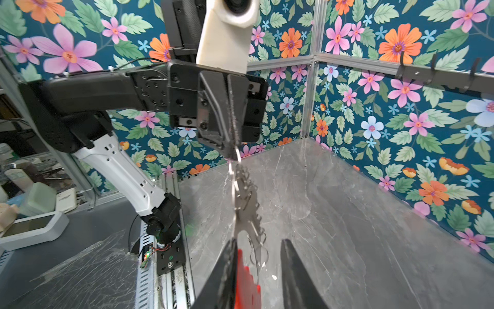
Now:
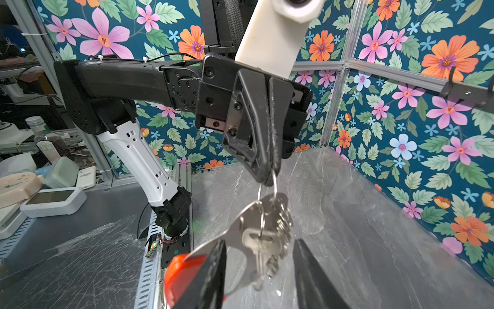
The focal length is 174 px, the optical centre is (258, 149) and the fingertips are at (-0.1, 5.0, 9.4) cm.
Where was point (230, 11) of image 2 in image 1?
[190, 18]
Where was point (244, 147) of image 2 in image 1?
[215, 136]
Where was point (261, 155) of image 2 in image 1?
[225, 137]
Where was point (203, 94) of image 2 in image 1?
[173, 97]
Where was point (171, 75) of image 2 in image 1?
[138, 78]
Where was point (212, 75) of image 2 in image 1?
[178, 79]
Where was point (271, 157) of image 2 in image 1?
[233, 136]
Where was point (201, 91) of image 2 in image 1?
[170, 95]
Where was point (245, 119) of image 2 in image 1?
[212, 113]
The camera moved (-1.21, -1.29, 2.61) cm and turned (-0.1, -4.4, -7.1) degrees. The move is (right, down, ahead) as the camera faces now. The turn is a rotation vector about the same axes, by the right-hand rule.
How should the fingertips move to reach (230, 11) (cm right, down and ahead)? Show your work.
In image 1: (190, 18)
Lens distortion: small
Without the rotation = (190, 18) rotated by (0.1, 4.4, 7.1) degrees = (221, 14)
Shift in x = 221 − 230 = -9 px, too small to triangulate
Depth ≈ 17.5 cm
Right of the camera ≈ -2.9 cm
Down from the camera ≈ -13.0 cm
From the fingertips = (right, down, depth) − fingertips = (-2.9, -13.0, 17.5) − (-0.1, 5.0, 9.4) = (-2.8, -18.0, 8.1) cm
Between the fingers? no
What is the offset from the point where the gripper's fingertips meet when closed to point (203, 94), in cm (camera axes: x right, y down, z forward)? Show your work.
In image 1: (173, 97)
Lens distortion: small
Without the rotation = (173, 97) rotated by (0.1, 4.4, 7.1) degrees = (196, 89)
Shift in x = 196 − 203 = -7 px, too small to triangulate
Depth ≈ 15.2 cm
Right of the camera ≈ -4.9 cm
Down from the camera ≈ -4.5 cm
From the fingertips = (right, down, depth) − fingertips = (-4.9, -4.5, 15.2) − (-0.1, 5.0, 9.4) = (-4.8, -9.5, 5.8) cm
Between the fingers? no
